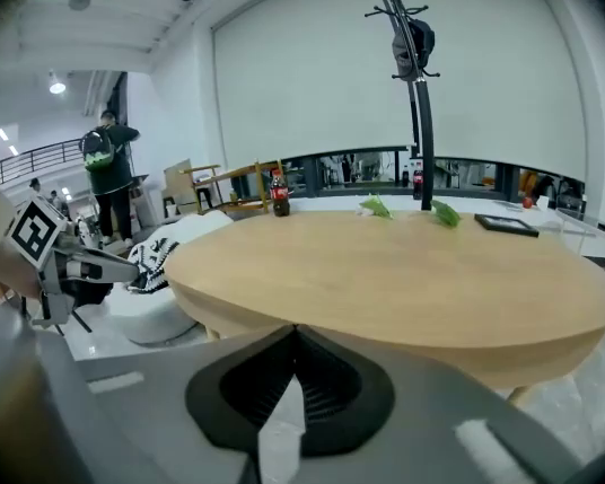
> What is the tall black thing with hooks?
A coat rack
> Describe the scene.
A light wooden table with rounded edges stands in a bright indoor space with white walls. A few items sit near its far edge, and a person with a backpack stands in the background on the left. Parts of a gripper fill the bottom of the view.
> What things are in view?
A wooden table, dark drink bottles with red labels, green leafy items, a flat black-edged object, a coat rack with a cap, chairs, a person with a backpack and gripper parts.
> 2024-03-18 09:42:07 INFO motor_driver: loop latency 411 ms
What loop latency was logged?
The logged loop latency was 411 ms.
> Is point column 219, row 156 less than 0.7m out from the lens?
No
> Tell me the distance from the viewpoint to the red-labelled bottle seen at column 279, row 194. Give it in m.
0.548m
